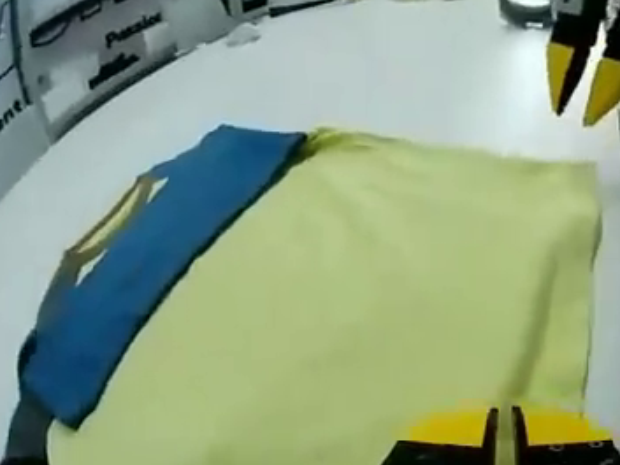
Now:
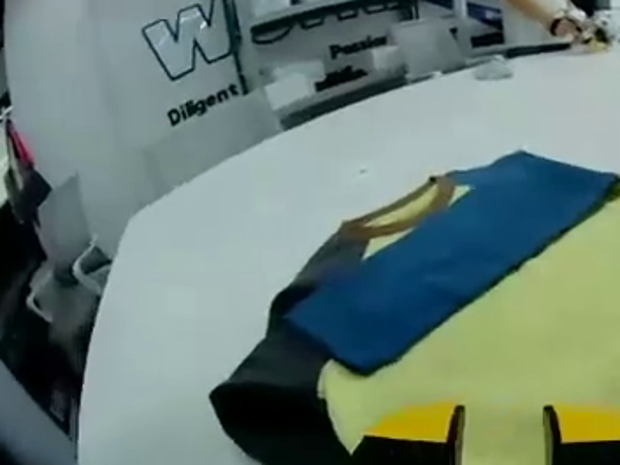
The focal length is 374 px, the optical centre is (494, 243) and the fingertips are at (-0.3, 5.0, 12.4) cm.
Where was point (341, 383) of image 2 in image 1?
[60, 444]
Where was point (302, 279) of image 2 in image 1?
[35, 330]
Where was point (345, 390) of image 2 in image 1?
[63, 451]
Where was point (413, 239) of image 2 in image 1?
[110, 257]
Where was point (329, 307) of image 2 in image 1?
[47, 359]
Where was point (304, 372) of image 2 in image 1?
[37, 439]
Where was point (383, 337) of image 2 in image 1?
[84, 382]
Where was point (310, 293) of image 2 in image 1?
[36, 347]
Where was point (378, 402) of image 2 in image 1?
[93, 458]
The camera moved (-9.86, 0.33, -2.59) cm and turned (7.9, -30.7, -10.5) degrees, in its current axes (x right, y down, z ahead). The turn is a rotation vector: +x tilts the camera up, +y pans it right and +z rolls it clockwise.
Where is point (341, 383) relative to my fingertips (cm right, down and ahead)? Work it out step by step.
Same point in image 1: (60, 444)
Lens distortion: too large to triangulate
Depth by eye ≈ 18.9 cm
Right of the camera ≈ -8.7 cm
Down from the camera ≈ 8.0 cm
From the fingertips = (right, down, depth) - fingertips = (-8.7, 8.0, 18.9) - (-0.3, 5.0, 12.4) = (-8.4, 3.0, 6.5) cm
Between the fingers? no
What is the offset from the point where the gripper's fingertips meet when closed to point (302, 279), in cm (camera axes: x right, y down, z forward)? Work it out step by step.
Same point in image 1: (35, 330)
Lens distortion: too large to triangulate
Depth by eye ≈ 28.3 cm
Right of the camera ≈ -16.1 cm
Down from the camera ≈ 3.1 cm
From the fingertips = (right, down, depth) - fingertips = (-16.1, 3.1, 28.3) - (-0.3, 5.0, 12.4) = (-15.8, -1.9, 15.9) cm
Between the fingers? no
